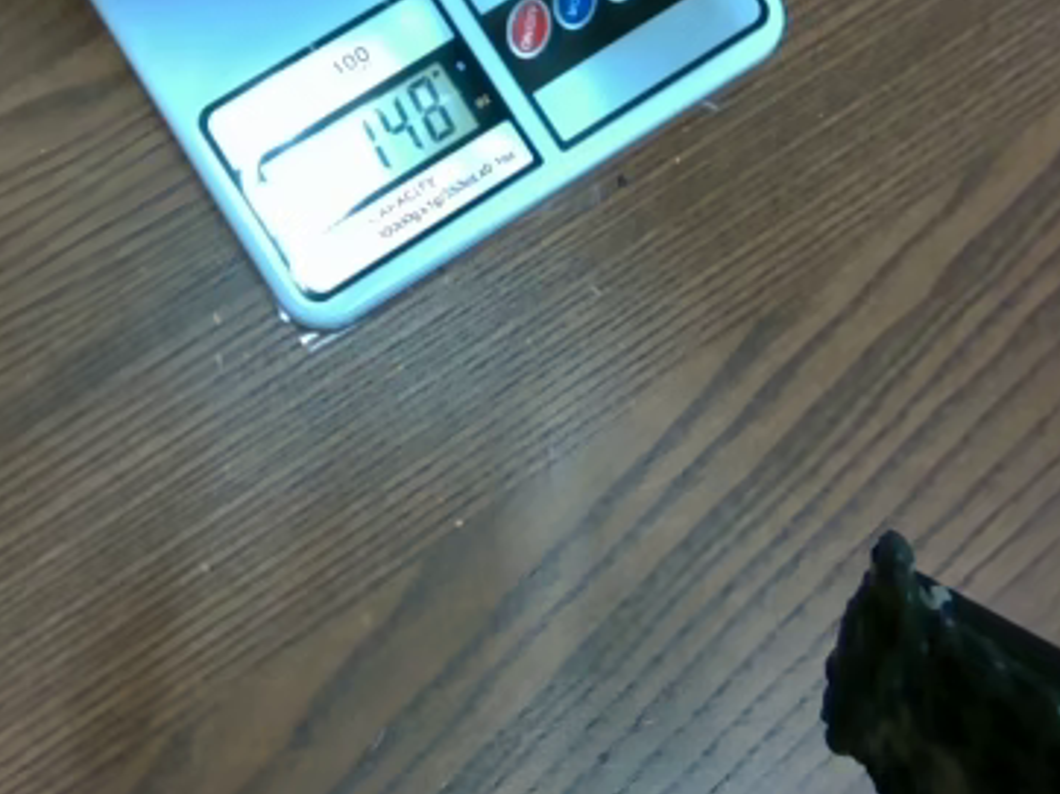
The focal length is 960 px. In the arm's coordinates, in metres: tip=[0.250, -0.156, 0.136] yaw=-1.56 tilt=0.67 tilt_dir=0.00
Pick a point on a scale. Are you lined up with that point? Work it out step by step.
Scale: at (411, 39)
Where the gripper would land if it went straight down: (394, 531)
Error right in the picture ~ 0.002 m
Error up in the picture ~ 0.120 m
Picture right, in the arm's axes = (cos(yaw), sin(yaw)) = (cos(-1.56), sin(-1.56)) = (0.011, -1.000)
Picture up, in the arm's axes = (-sin(yaw), cos(yaw)) = (1.000, 0.011)
Move = error right * picture right + error up * picture up = 0.002 * (0.011, -1.000) + 0.120 * (1.000, 0.011) = (0.120, -0.001) m
Goal = tip + move = (0.250, -0.156) + (0.120, -0.001) = (0.370, -0.157) m
Length of the move = sqrt(0.120**2 + (-0.001)**2) = 0.120 m
Lined up (within 0.02 m)? 0.120 >= 0.02, so no
